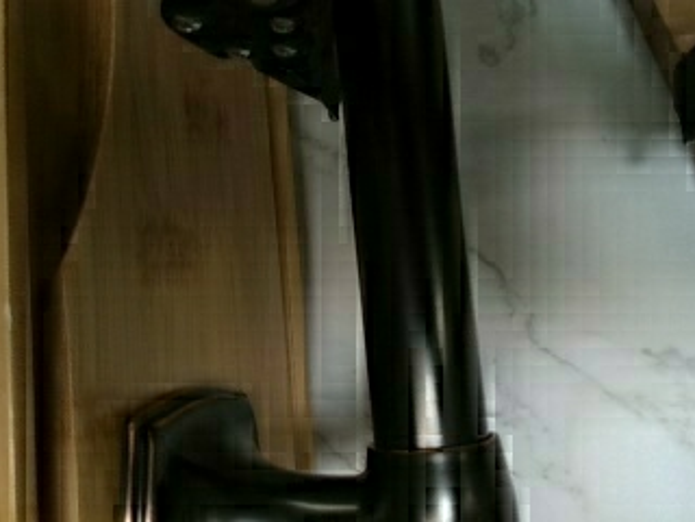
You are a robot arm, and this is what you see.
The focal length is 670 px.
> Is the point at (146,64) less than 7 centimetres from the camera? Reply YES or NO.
NO
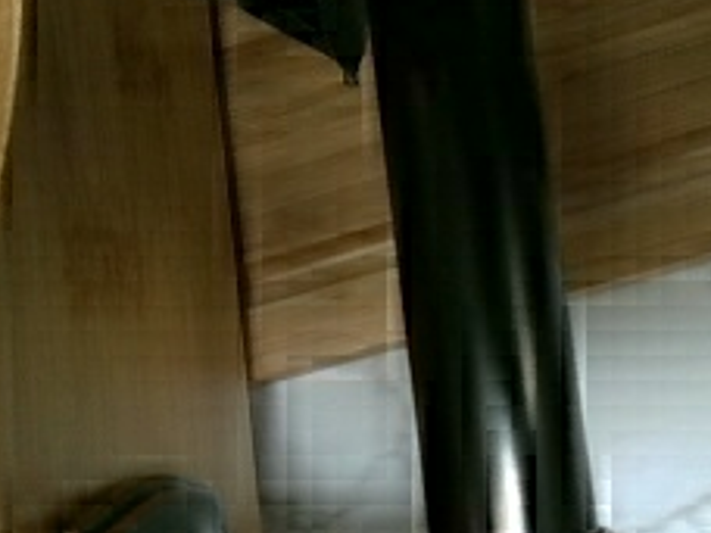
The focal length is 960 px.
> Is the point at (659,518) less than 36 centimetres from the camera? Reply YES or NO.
YES
